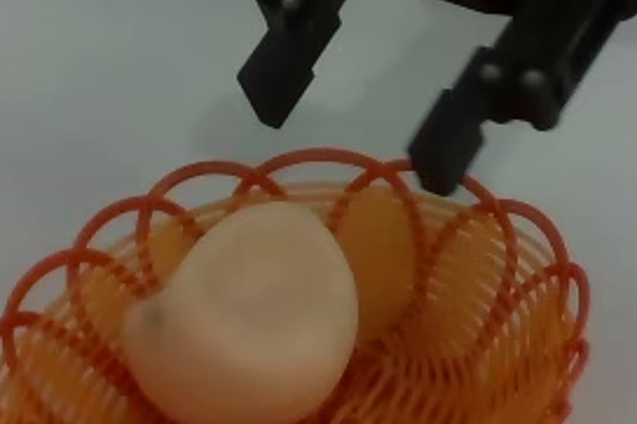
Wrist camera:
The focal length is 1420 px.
3D dist the basket @ (488, 422) to the pastry @ (244, 322) - 7.0 centimeters.
the pastry width (real) - 6.7 centimeters.
